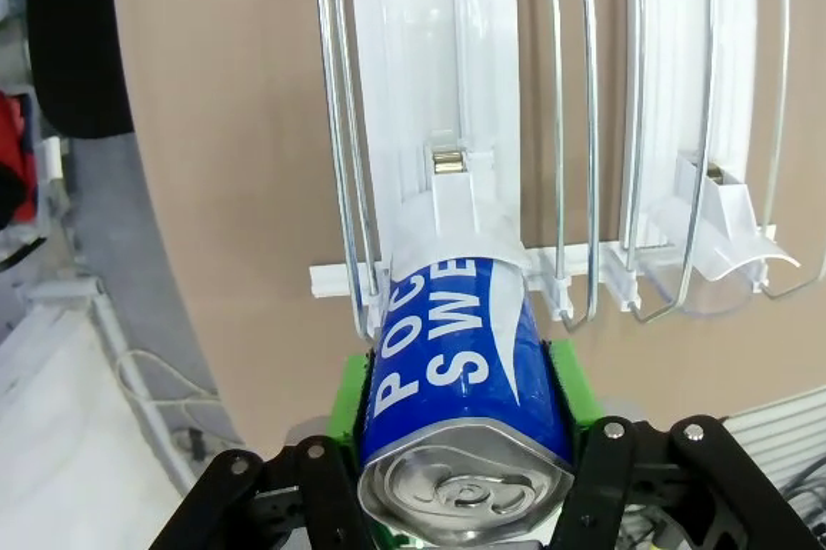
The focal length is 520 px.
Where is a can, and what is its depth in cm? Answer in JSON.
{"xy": [463, 443], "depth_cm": 10.3}
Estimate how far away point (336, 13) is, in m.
0.19
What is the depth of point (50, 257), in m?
1.21
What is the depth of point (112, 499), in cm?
120.7
